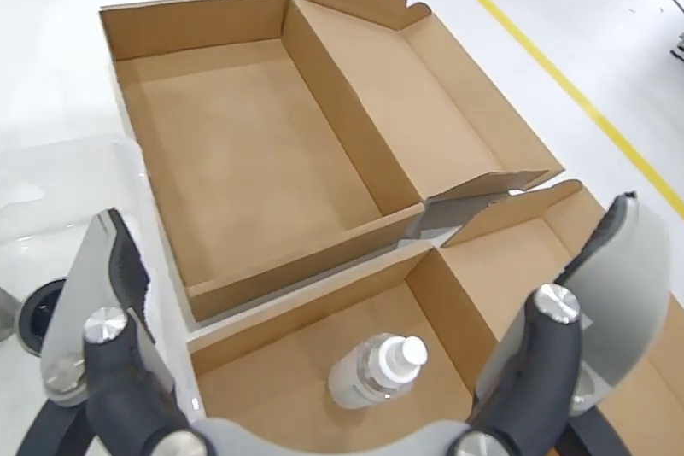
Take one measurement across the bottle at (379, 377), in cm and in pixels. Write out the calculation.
Real size ≈ 3.9 cm
Edges: (367, 339), (387, 399)
Size in pixels = √((387 - 367)² + (399 - 339)²) = 63 px
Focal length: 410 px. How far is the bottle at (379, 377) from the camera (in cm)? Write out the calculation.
Distance from the camera = focal length × real size / size in pixels = 410 × 3.9 / 63 = 25.4 cm
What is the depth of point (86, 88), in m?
0.433
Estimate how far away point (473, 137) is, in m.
0.522
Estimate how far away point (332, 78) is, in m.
0.450
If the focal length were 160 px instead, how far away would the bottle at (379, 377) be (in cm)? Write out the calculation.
Distance from the camera = focal length × real size / size in pixels = 160 × 3.9 / 63 = 9.9 cm
